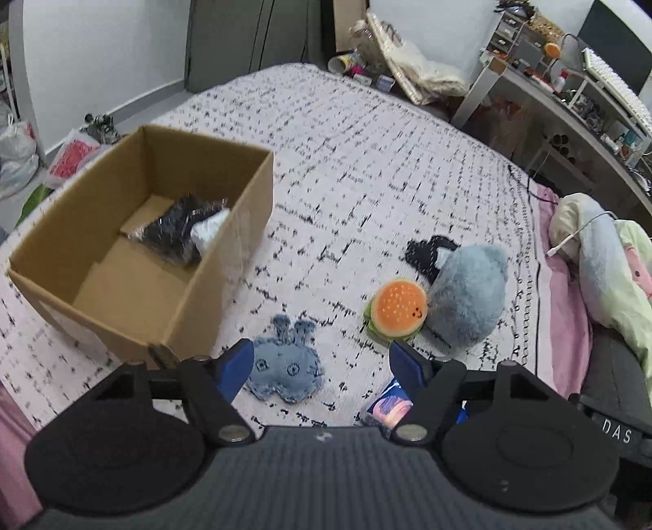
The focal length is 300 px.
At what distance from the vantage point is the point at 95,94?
86.9cm

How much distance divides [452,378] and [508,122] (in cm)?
106.0

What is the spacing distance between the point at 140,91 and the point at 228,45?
1.602 ft

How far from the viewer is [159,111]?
1.201m

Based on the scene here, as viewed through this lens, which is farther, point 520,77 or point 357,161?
point 520,77

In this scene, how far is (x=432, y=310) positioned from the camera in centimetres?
24.5

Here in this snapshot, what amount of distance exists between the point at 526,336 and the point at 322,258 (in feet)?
0.887

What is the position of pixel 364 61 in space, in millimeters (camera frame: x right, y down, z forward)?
(134, -671, 793)

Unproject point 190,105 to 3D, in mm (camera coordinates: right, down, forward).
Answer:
(-228, -287, 431)

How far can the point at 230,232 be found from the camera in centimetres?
19.8

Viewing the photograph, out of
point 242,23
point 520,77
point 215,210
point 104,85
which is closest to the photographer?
point 215,210

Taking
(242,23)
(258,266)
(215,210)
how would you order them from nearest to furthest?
(215,210), (258,266), (242,23)

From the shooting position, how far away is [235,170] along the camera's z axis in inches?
10.59

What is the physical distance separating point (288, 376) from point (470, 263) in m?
0.171

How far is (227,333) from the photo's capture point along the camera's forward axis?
0.242 m

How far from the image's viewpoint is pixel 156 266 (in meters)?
0.259

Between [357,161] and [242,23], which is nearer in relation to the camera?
[357,161]

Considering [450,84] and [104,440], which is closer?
[104,440]

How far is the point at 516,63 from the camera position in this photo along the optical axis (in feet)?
1.582

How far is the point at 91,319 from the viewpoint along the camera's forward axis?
12.7 cm

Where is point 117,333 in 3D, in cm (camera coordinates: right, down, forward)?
(-10.4, 3.1, 12.7)

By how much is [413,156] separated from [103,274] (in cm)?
48.4

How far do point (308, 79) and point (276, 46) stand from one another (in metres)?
0.744
